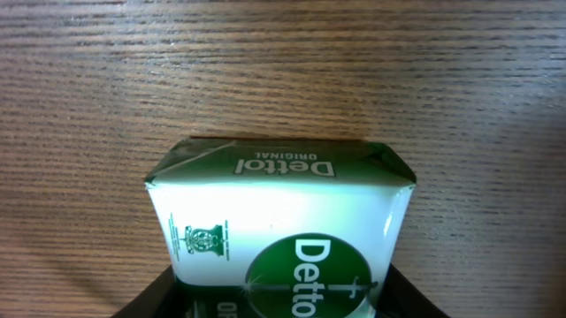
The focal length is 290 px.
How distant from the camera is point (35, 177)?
8.8 cm

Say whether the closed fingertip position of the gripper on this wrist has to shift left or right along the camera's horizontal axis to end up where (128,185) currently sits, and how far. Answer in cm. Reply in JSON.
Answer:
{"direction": "left", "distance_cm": 4.7}

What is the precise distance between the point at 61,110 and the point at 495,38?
11.7 centimetres

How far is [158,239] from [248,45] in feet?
0.232

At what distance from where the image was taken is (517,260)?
0.104m

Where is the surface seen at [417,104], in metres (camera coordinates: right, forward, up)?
(0.037, 0.079, 0.015)

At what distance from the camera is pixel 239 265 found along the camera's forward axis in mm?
65

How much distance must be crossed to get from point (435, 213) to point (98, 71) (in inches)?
4.29

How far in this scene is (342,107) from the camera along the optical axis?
0.079 m

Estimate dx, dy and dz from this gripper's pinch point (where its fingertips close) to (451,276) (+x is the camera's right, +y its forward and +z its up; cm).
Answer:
(6.4, 1.2, -1.1)

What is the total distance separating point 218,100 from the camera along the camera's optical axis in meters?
0.078

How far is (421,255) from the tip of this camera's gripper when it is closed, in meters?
0.051

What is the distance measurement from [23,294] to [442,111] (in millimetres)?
161

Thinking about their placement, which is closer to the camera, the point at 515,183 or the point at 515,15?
the point at 515,15

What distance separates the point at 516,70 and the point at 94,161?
0.399 feet

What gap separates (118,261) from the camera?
0.102 metres

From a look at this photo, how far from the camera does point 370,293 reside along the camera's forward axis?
0.227 ft

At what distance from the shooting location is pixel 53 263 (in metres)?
0.103

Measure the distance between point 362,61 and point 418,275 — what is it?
8.2 centimetres

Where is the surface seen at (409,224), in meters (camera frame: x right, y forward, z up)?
(0.042, 0.096, -0.022)

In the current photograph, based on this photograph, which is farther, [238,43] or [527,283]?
[527,283]

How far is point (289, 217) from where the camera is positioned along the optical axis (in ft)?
0.198

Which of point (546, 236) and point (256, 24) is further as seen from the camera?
point (546, 236)

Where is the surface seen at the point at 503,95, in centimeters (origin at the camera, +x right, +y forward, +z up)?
(6.1, 7.8, 1.8)

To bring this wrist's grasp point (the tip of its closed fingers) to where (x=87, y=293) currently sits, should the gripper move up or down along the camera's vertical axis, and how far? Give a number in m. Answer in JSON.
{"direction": "down", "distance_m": 0.018}
